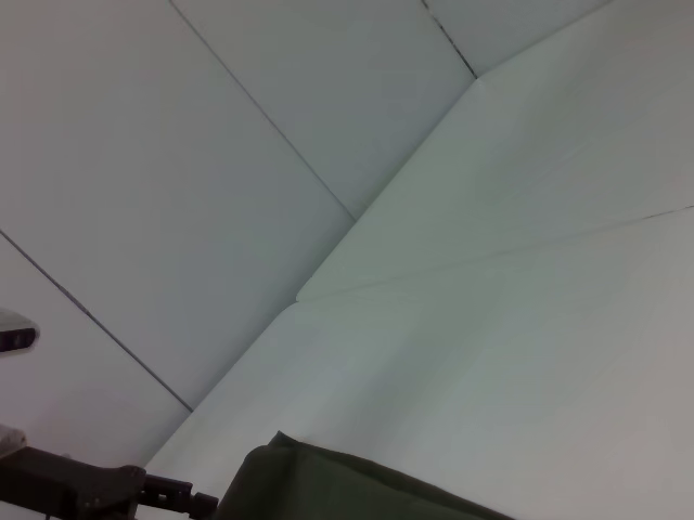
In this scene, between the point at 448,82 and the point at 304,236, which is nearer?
the point at 304,236

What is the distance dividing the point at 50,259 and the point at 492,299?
553 mm

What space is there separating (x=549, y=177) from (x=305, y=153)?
17.72 inches

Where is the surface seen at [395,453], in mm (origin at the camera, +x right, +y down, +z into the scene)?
(30, 135, 467)

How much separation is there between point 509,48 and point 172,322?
0.725 m

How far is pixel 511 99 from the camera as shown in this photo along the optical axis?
97.2 centimetres

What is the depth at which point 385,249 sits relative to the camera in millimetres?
835

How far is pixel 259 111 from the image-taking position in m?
0.981

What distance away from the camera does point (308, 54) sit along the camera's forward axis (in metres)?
1.033

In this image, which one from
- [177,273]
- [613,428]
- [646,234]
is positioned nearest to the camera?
[613,428]

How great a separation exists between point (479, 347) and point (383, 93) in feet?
2.284

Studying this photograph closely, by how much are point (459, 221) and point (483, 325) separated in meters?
0.233

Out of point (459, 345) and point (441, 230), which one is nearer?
point (459, 345)

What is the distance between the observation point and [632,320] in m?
0.409

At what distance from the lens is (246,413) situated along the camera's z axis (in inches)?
28.42

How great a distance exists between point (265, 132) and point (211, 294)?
0.256m

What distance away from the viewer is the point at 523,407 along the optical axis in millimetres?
414

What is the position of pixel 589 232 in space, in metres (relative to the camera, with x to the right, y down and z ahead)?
(0.188, -0.025, 0.528)

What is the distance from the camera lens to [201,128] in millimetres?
928

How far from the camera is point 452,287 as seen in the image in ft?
2.016

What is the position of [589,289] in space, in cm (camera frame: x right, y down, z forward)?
(16.6, 1.8, 46.5)

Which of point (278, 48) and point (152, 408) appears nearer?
point (152, 408)

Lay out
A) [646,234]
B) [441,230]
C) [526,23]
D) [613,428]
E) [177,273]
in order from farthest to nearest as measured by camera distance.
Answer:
[526,23] → [177,273] → [441,230] → [646,234] → [613,428]
